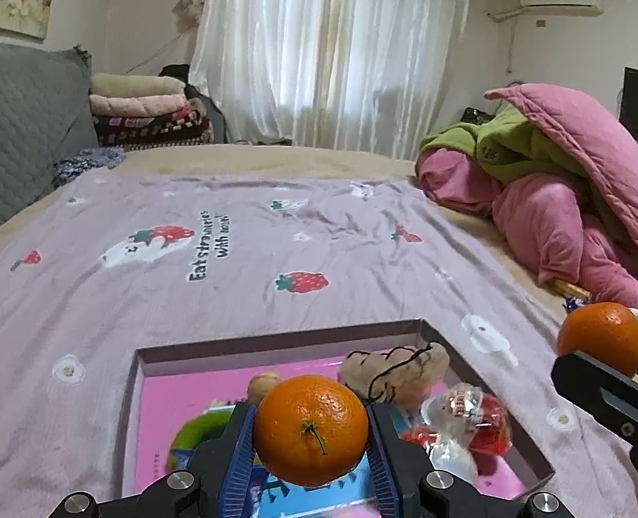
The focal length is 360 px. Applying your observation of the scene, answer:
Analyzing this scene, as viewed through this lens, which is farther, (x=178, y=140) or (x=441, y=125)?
(x=441, y=125)

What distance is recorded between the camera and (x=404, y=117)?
9.410 feet

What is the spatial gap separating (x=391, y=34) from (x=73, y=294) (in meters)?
2.985

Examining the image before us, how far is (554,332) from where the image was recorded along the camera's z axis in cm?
41.6

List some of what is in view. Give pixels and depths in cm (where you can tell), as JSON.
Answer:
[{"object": "black cord", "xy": [393, 366]}, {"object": "lilac strawberry bedsheet", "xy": [205, 247], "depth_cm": 55.2}]

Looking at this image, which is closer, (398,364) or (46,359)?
(398,364)

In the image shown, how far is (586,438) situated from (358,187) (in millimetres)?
793

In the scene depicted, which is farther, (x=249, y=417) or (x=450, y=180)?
(x=450, y=180)

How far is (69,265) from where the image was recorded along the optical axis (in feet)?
1.492

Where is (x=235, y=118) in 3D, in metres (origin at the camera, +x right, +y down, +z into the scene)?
(-0.610, -1.077, 2.499)

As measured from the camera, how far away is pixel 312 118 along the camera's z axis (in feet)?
8.852

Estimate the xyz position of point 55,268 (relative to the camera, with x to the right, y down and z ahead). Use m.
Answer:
(-0.406, -0.004, 0.444)

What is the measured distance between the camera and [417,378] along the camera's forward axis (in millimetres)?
254

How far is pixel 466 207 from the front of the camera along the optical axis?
3.076ft

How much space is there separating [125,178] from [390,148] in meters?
2.490

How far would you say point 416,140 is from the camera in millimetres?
2976

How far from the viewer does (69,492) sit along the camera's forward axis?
174 mm

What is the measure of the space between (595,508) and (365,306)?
0.361 m
